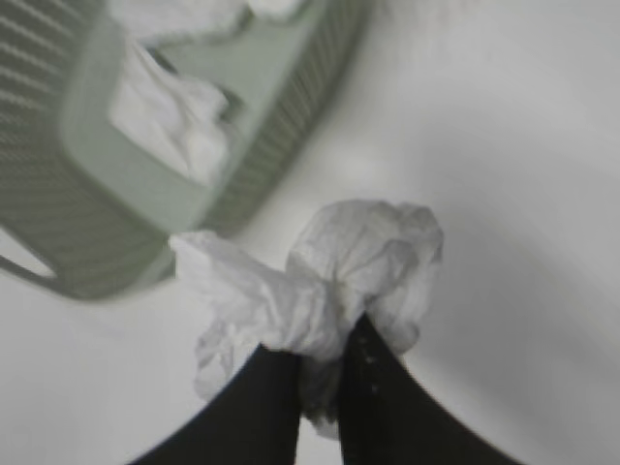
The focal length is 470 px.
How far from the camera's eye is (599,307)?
8.60 inches

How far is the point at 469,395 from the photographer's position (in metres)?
0.226

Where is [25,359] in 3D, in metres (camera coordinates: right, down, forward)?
(-0.148, 0.072, 0.247)

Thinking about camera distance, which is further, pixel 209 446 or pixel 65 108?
pixel 65 108

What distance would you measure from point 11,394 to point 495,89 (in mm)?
289

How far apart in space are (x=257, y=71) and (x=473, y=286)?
15.4 centimetres

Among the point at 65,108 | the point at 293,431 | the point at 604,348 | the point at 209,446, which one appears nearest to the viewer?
the point at 209,446

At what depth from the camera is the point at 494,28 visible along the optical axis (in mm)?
231

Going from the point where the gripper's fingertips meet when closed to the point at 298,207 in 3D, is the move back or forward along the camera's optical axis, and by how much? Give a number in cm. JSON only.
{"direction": "forward", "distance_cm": 11.9}

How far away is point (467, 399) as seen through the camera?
0.741ft

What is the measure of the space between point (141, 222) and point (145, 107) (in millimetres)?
60

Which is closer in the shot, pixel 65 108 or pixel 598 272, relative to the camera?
pixel 598 272

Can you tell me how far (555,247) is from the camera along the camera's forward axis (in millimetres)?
222

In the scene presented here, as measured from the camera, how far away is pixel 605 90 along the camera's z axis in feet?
0.738

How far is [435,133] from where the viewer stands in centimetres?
23.2

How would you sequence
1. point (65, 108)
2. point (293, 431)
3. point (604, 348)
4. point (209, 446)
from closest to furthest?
point (209, 446) → point (293, 431) → point (604, 348) → point (65, 108)

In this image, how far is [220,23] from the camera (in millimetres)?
247

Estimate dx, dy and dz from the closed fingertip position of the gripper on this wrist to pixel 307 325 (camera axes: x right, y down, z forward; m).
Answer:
(-0.003, -0.008, -0.012)

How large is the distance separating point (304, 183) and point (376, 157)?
1.49 inches

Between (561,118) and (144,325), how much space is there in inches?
8.82

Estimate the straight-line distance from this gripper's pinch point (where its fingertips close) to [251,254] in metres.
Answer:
0.127

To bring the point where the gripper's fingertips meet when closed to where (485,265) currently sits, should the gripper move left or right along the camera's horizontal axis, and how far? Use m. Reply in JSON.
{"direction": "right", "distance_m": 0.080}

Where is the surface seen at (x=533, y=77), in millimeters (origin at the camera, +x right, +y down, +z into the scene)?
(105, -68, 228)

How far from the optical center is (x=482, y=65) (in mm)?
231

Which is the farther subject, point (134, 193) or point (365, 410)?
point (134, 193)

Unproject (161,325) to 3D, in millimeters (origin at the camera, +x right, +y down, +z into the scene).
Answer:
(-75, 52, 237)

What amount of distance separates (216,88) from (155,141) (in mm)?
42
